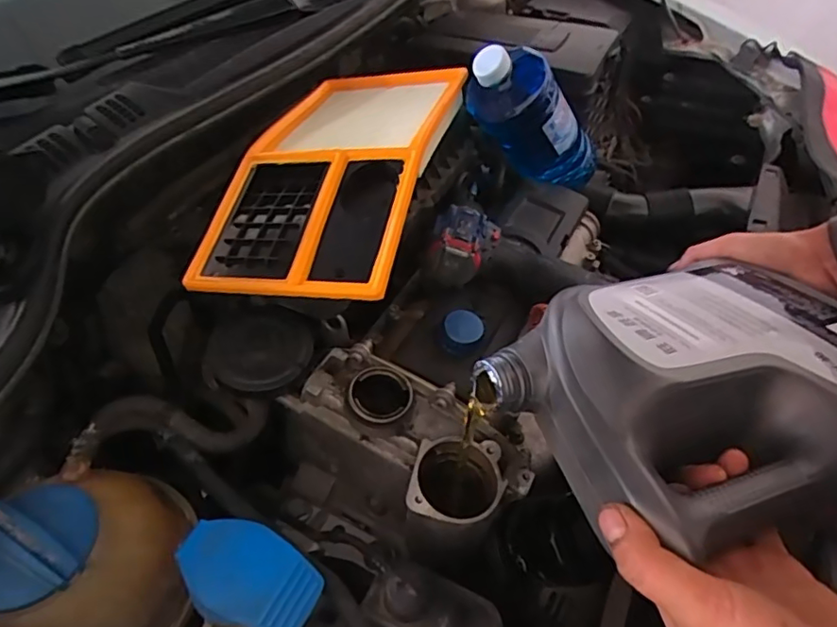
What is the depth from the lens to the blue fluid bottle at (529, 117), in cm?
69.1
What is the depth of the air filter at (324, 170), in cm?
57.2
